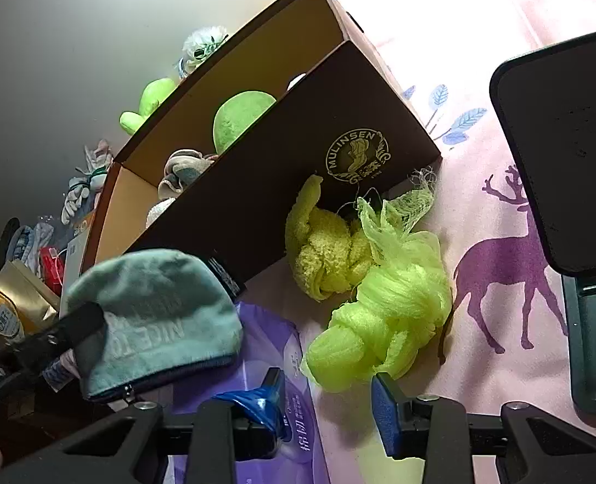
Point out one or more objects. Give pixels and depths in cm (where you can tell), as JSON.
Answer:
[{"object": "box", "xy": [278, 186], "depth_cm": 27.2}, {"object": "purple wipes pack", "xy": [278, 361]}, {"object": "yellow towel", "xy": [327, 251], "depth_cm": 25.3}]

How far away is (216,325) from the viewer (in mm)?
233

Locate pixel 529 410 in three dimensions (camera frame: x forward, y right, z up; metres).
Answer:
(0.077, 0.053, -0.038)

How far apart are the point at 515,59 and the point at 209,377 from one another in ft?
0.725

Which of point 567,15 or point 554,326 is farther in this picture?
point 567,15

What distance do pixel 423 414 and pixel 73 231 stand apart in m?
0.968

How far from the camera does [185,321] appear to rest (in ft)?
0.768

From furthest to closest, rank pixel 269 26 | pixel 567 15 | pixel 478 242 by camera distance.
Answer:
pixel 269 26, pixel 567 15, pixel 478 242

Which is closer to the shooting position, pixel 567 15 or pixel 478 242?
pixel 478 242

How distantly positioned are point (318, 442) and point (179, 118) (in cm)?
37.8

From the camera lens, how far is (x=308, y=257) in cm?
25.9

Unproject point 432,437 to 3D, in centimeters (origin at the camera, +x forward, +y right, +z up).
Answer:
(7.2, 2.7, -3.9)

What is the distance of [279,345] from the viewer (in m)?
0.262

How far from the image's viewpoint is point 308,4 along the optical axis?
14.29 inches

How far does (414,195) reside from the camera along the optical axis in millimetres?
236

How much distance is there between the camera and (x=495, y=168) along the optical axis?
0.772 feet

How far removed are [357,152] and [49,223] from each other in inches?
39.13

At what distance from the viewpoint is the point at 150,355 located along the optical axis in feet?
0.729
